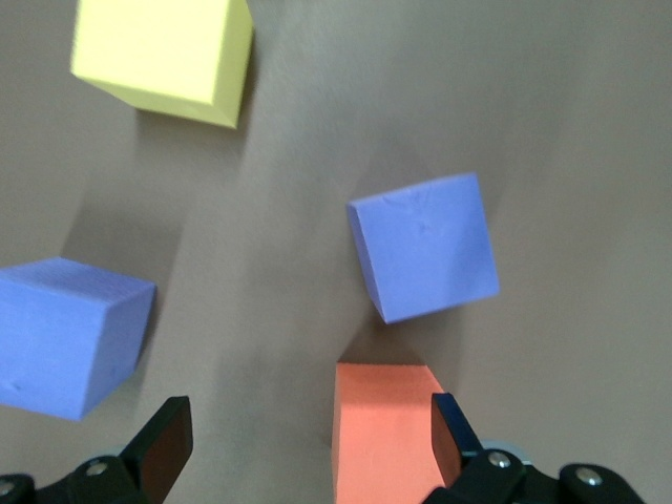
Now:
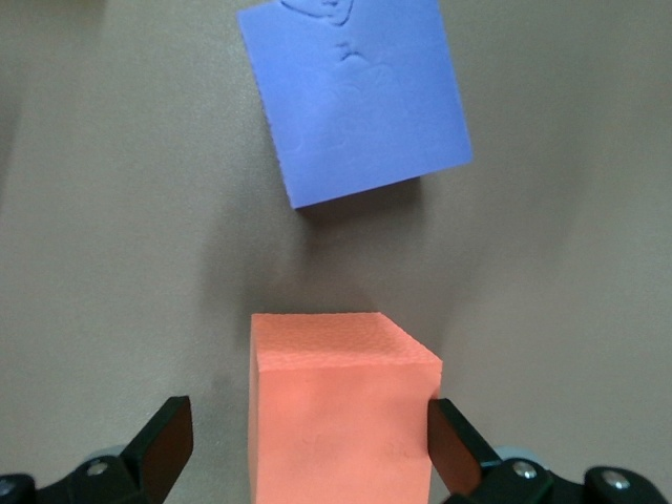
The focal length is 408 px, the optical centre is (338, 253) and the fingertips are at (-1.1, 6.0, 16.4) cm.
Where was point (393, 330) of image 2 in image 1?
[431, 383]
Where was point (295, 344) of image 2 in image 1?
[363, 391]
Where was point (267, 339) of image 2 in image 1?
[346, 386]
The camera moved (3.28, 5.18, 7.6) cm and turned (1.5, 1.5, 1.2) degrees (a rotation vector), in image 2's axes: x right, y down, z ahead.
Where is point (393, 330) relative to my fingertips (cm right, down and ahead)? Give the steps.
Match in image 1: (431, 383)
Lens distortion: small
With the camera's turn undone = (431, 383) rotated by (-1.5, -1.5, -1.2) degrees = (423, 392)
Shift in y = 392 − 330 = 62 px
Pixels from centre = 392 − 253 = 139 px
Depth = (focal length × move down − pixels from centre × move ahead) / shift = (408 × 5.18 − 139 × 7.6) / 62 = (2113.44 − 1056.4) / 62 = 1057.04 / 62 = 17.0 cm
Right of the camera = (x − centre x) × depth / focal length = (393 − 338) × 17.0 / 408 = 2.3 cm
Down from the camera = (y − centre y) × depth / focal length = (330 − 253) × 17.0 / 408 = 3.2 cm
Offset = (right, down, depth) − fingertips = (2.3, 3.2, 17.0) − (-1.1, 6.0, 16.4) = (3.4, -2.8, 0.6) cm
If I closed now, would that point be between the fingertips? no
